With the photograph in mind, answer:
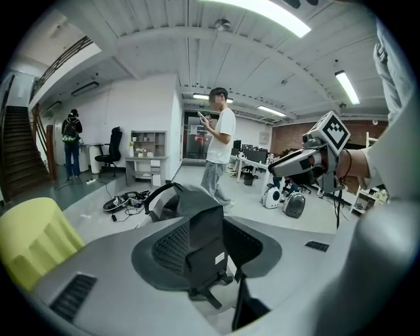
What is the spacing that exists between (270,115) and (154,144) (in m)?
4.71

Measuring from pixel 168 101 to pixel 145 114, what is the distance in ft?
2.16

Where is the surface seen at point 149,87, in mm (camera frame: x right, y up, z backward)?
(-1440, 1974, -1824)

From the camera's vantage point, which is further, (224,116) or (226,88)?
(226,88)

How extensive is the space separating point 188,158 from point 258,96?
394.6 cm

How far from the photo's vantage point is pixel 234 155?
3297 mm

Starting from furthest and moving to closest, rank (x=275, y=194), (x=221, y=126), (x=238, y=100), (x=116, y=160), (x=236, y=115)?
(x=236, y=115) → (x=238, y=100) → (x=116, y=160) → (x=275, y=194) → (x=221, y=126)

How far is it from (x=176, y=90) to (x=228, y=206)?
3034mm

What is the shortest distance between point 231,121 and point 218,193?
0.94 m

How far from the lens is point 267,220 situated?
1319 millimetres

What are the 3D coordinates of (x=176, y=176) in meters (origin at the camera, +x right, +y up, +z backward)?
(-1.020, -0.293, -3.031)

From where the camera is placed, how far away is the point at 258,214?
4.796 ft

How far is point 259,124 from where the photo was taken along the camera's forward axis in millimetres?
4750

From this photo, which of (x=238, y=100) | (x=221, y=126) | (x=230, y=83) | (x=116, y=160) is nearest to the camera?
(x=221, y=126)

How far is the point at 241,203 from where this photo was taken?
179.8 cm

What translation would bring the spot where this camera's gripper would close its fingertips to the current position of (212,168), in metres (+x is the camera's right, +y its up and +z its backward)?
(0.033, 0.039, -0.958)

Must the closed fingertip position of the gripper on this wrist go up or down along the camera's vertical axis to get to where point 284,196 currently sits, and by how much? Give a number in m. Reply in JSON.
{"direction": "down", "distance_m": 0.598}

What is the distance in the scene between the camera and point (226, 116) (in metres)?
0.90

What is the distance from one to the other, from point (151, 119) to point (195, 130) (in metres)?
2.75

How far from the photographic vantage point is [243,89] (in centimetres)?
248.5

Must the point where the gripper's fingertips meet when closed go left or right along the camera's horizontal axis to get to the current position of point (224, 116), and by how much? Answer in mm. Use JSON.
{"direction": "right", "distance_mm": 151}

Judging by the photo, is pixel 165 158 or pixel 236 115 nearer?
pixel 165 158

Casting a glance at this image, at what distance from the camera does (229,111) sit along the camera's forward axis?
0.93m

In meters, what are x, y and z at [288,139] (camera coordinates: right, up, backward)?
(3.795, 1.353, -3.907)

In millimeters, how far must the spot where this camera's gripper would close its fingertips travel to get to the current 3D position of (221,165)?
960

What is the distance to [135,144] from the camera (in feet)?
6.67
